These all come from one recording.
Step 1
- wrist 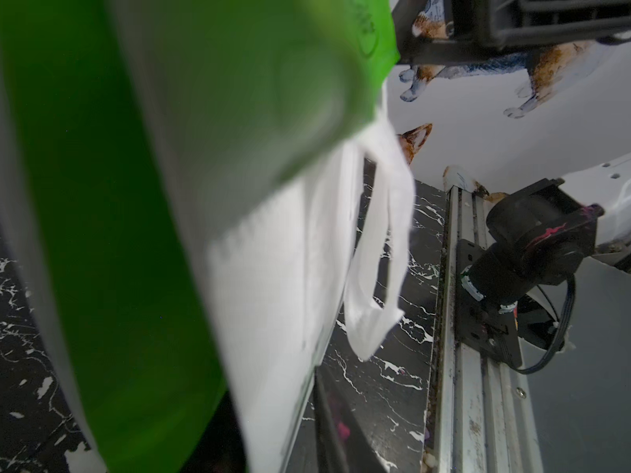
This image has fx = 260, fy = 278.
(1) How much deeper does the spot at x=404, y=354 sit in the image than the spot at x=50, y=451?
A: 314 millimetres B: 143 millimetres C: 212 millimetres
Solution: B
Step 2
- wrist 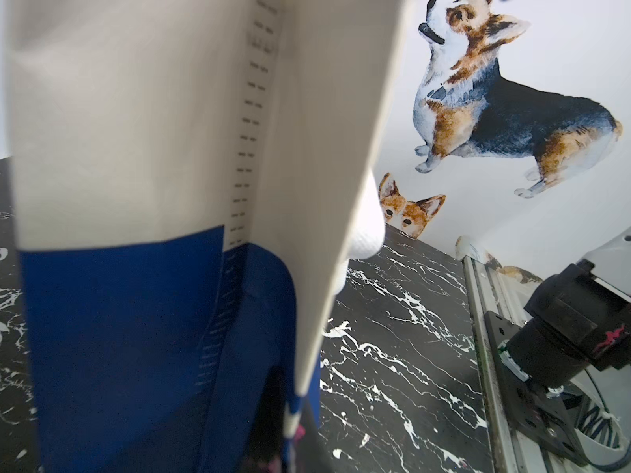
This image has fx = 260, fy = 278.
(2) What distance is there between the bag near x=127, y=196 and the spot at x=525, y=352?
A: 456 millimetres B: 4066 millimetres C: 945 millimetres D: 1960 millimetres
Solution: A
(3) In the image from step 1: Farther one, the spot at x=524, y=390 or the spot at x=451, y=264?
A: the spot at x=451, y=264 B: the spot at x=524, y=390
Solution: A
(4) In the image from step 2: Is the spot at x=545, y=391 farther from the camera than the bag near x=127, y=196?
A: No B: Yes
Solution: B
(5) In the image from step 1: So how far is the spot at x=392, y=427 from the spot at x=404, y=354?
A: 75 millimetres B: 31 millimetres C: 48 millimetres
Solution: A
